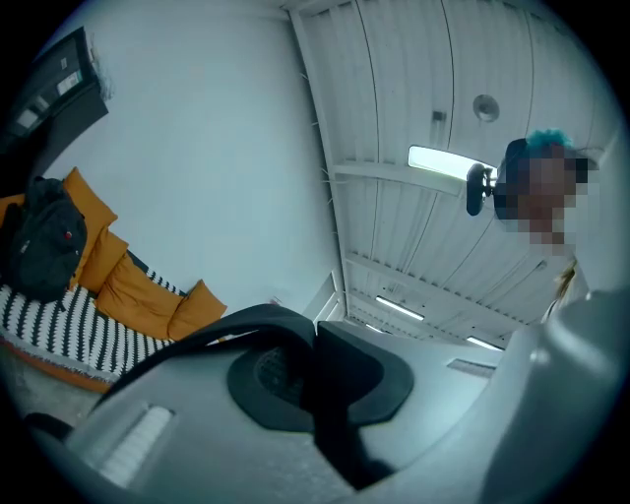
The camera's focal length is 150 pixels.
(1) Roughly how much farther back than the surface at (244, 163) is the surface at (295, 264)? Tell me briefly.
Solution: 3.7 ft, approximately.
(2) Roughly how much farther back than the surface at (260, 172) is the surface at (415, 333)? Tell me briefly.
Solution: 9.6 ft, approximately.
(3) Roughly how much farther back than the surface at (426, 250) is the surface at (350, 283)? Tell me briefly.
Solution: 7.8 ft, approximately.
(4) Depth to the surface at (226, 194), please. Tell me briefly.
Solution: Roughly 3.7 ft.
